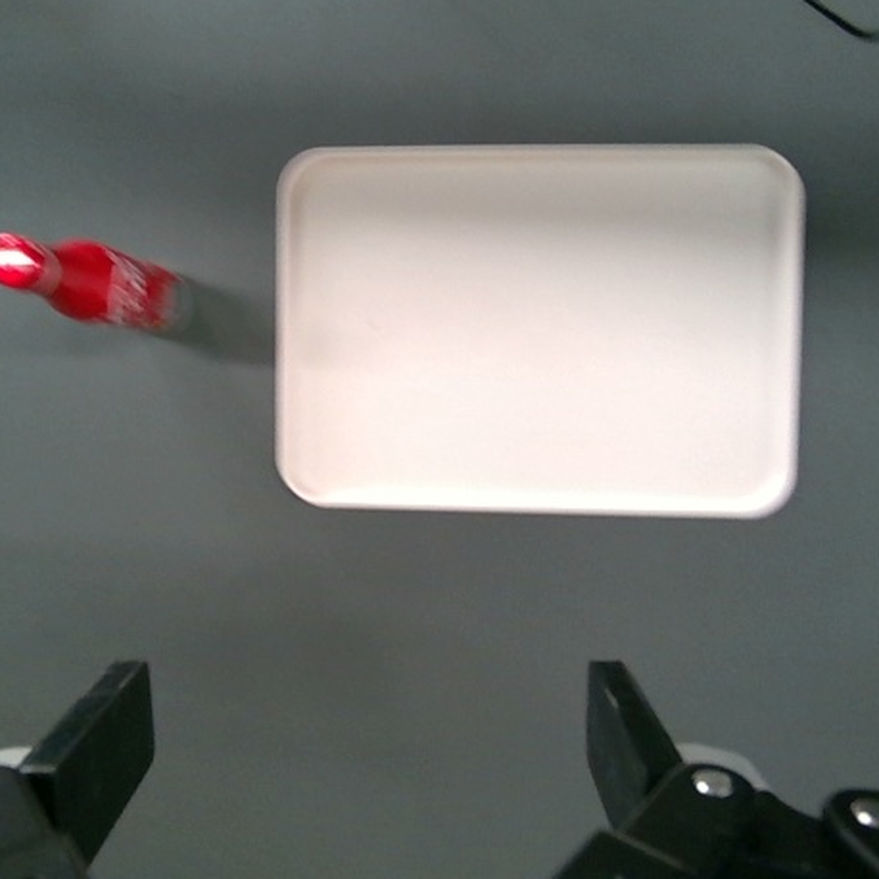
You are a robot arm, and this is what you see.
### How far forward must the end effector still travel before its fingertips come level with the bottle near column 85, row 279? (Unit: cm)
Something like 30.9 cm.

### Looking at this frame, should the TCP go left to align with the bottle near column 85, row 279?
yes

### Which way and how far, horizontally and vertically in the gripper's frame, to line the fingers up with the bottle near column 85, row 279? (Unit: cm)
Go 18.9 cm left and 10.0 cm up.

